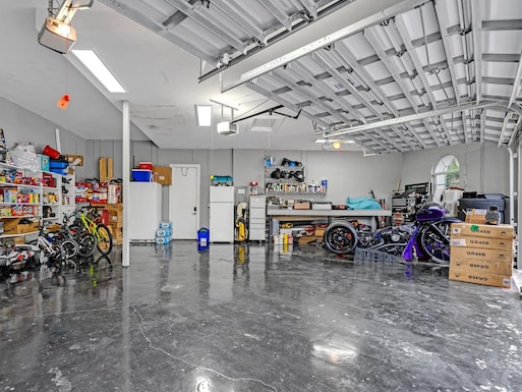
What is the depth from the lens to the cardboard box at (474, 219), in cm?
474.0
